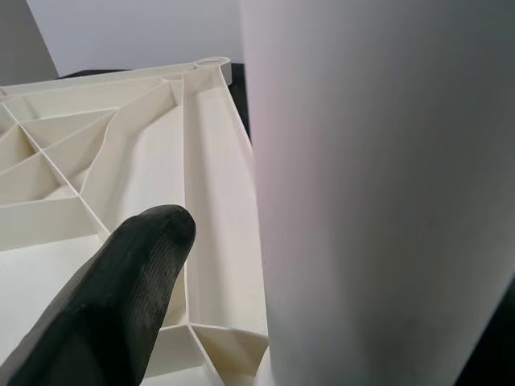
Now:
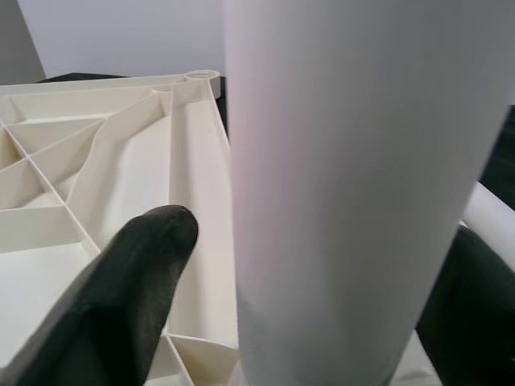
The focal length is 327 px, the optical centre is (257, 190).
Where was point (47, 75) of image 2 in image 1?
[59, 76]
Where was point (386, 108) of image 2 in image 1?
out of view
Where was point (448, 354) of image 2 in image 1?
out of view
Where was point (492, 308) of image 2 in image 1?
out of view
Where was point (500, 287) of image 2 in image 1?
out of view
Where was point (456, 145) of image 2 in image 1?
out of view
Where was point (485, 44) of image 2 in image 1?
out of view
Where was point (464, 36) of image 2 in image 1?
out of view
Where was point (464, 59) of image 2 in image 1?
out of view
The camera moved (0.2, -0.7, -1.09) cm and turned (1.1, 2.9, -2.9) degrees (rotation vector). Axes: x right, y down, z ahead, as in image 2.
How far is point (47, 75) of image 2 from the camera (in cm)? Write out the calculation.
Match in image 1: (59, 76)
Lens distortion: small
Without the rotation = (59, 76) rotated by (-1.1, -2.9, 2.9) degrees = (43, 69)
Shift in y = 69 − 75 = -6 px, too small to triangulate
Estimated depth ≈ 55.8 cm
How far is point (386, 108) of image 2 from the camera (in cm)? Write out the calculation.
Match in image 1: out of view, so can't triangulate
Estimated depth ≈ 4.5 cm
